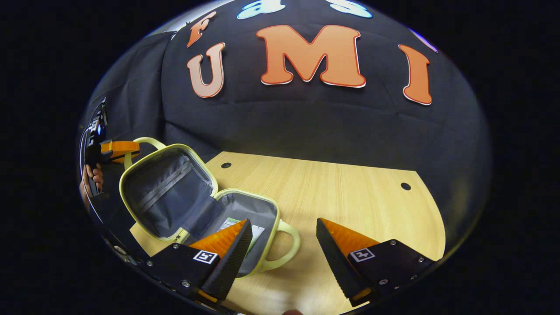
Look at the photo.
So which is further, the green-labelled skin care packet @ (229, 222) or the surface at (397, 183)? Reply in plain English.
Between the green-labelled skin care packet @ (229, 222) and the surface at (397, 183), the one lying at greater depth is the surface at (397, 183).
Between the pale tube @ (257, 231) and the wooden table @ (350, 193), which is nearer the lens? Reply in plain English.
Measured from the camera, the closer of the wooden table @ (350, 193) and the pale tube @ (257, 231) is the pale tube.
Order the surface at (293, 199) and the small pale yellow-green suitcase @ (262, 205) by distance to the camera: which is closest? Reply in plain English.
The nearer to the camera, of the surface at (293, 199) and the small pale yellow-green suitcase @ (262, 205), is the small pale yellow-green suitcase @ (262, 205).
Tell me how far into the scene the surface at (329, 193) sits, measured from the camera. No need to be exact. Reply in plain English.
Seen from the camera, the surface at (329, 193) lies at a depth of 47 centimeters.
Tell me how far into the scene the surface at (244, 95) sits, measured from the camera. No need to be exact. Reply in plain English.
Relative to the camera, the surface at (244, 95) sits at a depth of 50 centimeters.
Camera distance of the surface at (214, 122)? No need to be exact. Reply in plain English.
The surface at (214, 122) has a depth from the camera of 64 centimeters.
